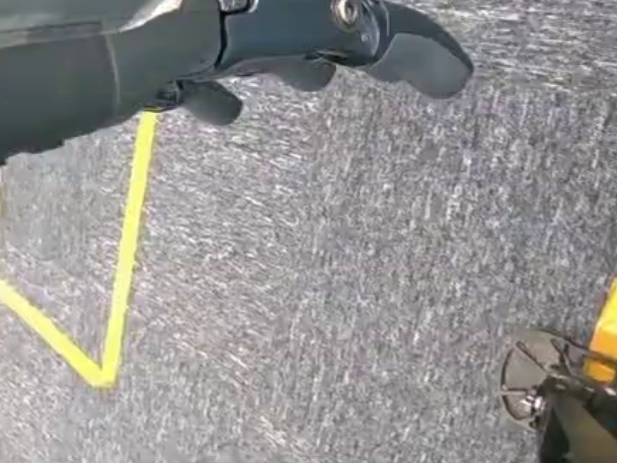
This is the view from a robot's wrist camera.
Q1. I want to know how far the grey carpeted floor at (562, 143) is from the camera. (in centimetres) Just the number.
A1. 20.3

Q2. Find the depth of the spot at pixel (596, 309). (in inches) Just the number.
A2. 7.6

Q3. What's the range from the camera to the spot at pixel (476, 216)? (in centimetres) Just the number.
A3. 22.3

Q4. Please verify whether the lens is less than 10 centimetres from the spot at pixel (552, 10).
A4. no

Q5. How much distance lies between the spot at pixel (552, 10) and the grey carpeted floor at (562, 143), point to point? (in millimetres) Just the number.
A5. 46

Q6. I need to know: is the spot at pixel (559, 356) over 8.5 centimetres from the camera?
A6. yes

